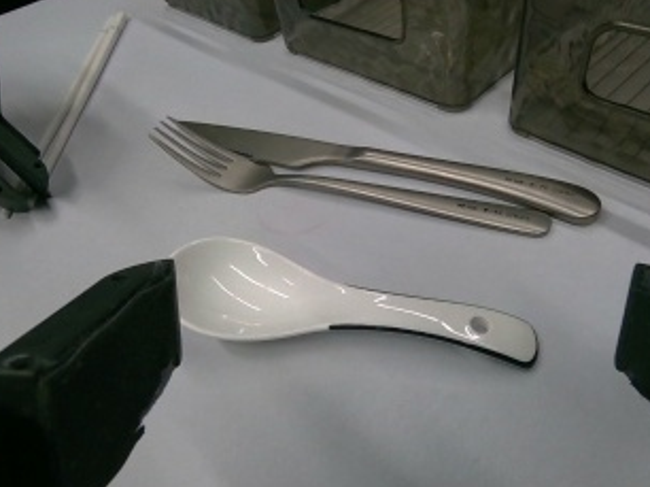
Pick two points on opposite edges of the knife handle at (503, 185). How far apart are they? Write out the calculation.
Physical size ≈ 10.9 cm
Opposite edges: (359, 149), (598, 210)
Size in pixels = √((598 - 359)² + (210 - 149)²) = 247 px
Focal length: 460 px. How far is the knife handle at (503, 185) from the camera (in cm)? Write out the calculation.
Distance = focal length × physical size / size in pixels = 460 × 10.9 / 247 = 20.3 cm
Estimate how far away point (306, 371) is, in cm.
16.0
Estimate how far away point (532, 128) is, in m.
0.22
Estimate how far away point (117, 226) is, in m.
0.23
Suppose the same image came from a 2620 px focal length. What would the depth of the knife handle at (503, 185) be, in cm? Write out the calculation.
Distance = focal length × physical size / size in pixels = 2620 × 10.9 / 247 = 115.6 cm
